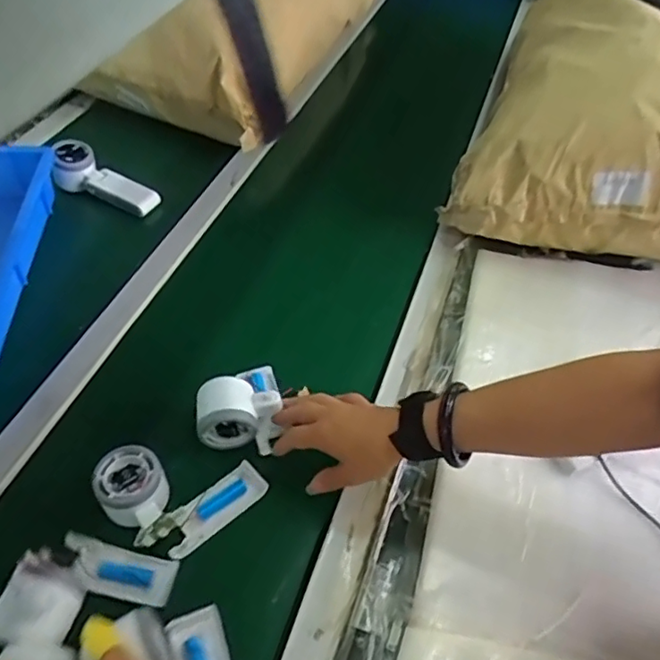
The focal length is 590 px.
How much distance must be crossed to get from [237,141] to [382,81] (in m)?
0.46

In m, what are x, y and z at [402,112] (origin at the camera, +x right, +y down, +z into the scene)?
(0.149, -0.445, 1.211)

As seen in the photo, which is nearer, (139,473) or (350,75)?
(139,473)

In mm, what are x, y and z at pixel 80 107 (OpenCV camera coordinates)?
(-425, -378, 1008)

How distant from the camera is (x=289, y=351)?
3.493ft

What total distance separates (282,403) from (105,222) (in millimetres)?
433

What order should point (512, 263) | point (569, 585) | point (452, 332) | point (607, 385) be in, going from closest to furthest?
point (607, 385), point (569, 585), point (452, 332), point (512, 263)

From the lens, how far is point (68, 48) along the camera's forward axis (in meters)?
0.95

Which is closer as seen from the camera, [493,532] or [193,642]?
[193,642]

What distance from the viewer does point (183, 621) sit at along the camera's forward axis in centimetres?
48.1

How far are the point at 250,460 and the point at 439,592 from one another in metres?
0.21

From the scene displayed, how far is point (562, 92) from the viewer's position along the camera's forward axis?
0.76 meters

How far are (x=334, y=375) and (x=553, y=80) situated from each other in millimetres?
579

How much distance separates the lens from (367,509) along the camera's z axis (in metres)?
0.56

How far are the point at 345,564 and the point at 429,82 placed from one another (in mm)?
946

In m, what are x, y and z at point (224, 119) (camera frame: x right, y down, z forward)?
(-0.156, -0.313, 0.880)

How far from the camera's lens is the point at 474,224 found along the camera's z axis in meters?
0.76

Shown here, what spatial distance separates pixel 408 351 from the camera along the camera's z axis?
68.1 cm

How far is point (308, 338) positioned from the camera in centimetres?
106.9

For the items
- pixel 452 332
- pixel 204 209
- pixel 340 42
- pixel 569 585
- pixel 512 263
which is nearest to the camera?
pixel 569 585

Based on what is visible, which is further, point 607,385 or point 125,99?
point 125,99

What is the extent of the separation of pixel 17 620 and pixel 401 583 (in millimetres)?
300

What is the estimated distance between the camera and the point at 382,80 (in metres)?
1.20
